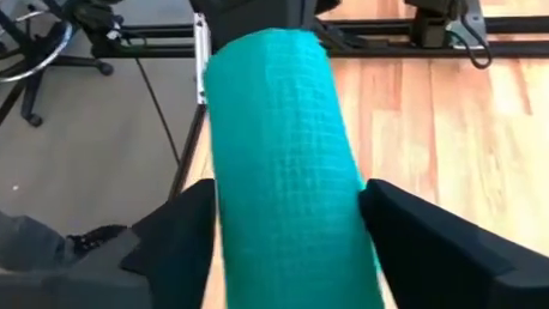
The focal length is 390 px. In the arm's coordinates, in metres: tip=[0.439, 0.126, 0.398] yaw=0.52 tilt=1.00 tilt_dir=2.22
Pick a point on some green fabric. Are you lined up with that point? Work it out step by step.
Green fabric: at (301, 271)
Spot straight below the gripper: below the image
Offset right in the image ≈ 0.001 m
Offset up in the image ≈ -0.025 m (as if seen from straight overhead; perspective puts the point's pixel above the landing spot)
Image right, in the arm's axes = (cos(yaw), sin(yaw)) = (cos(0.52), sin(0.52)) = (0.868, 0.497)
Image up, in the arm's axes = (-sin(yaw), cos(yaw)) = (-0.497, 0.868)
Move = offset right · image right + offset up · image up = 0.001 · (0.868, 0.497) + (-0.025) · (-0.497, 0.868) = (0.013, -0.021) m
Goal = tip + move = (0.439, 0.126) + (0.013, -0.021) = (0.452, 0.105) m
Distance to move = √(0.013² + (-0.021)²) = 0.025 m
Lined up (within 0.02 m)? 0.025 ≥ 0.02, so no
